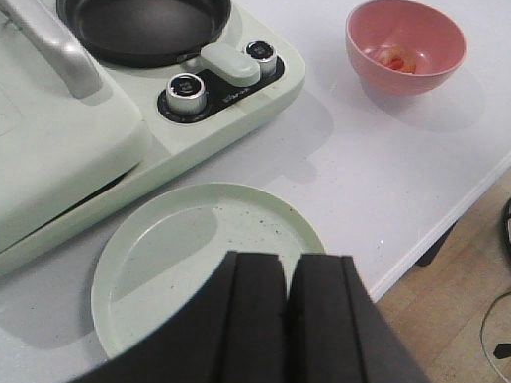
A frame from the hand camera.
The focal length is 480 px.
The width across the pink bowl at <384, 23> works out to 13.7cm.
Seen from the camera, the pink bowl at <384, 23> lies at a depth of 58.2cm.
